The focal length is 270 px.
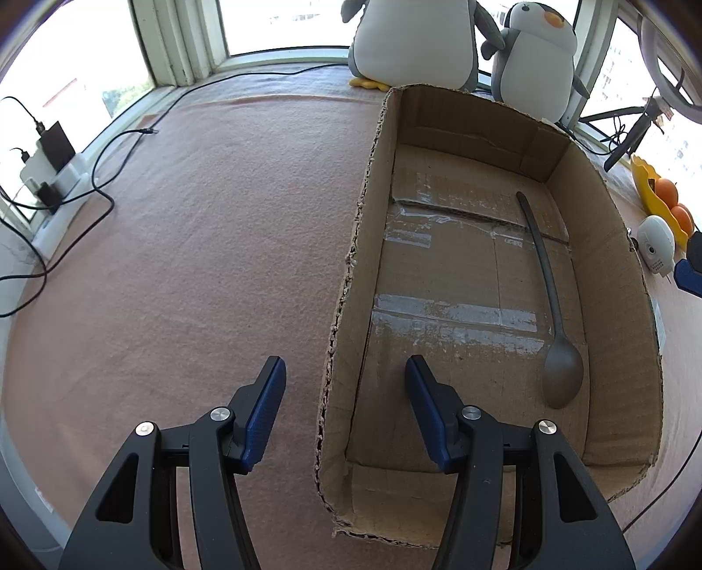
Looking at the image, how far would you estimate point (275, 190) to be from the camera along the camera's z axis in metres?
0.186

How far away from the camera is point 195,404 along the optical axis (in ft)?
0.394

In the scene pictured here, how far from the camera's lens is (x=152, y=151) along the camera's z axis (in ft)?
0.763

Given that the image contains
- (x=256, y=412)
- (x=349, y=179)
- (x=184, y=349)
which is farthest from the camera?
(x=349, y=179)

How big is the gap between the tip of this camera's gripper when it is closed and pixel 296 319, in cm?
3.5

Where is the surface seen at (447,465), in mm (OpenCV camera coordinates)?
(29, 50, 62)

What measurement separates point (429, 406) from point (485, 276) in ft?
0.328

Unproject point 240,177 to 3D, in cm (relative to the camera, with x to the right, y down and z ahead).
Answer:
(-8.7, -9.4, 19.5)

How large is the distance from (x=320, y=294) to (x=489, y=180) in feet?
0.555

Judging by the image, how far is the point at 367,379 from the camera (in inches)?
4.84

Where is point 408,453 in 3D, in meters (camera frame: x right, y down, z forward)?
(0.029, 0.075, 0.106)

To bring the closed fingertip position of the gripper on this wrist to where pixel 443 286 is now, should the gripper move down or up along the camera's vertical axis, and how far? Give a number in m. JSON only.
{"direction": "up", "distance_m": 0.038}

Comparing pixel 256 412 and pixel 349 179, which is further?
pixel 349 179

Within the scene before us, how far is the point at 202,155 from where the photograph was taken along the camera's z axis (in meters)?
0.216

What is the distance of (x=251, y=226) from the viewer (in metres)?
0.171

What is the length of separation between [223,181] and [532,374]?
25.9 cm

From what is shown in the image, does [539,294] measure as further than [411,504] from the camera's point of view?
Yes

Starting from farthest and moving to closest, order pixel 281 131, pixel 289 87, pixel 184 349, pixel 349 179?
pixel 289 87, pixel 281 131, pixel 349 179, pixel 184 349

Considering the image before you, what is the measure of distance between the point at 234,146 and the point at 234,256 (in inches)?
5.38

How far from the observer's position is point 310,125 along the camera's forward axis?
231 mm

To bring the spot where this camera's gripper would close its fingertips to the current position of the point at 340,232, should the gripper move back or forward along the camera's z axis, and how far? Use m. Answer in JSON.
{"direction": "forward", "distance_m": 0.037}

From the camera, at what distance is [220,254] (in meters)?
0.162

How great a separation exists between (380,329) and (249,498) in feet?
0.369

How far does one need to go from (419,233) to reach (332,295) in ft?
0.221

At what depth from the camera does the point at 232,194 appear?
18.6 centimetres

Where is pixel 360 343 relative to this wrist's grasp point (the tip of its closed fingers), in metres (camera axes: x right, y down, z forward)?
(0.007, -0.012, -0.013)

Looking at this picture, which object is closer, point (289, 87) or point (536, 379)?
point (536, 379)
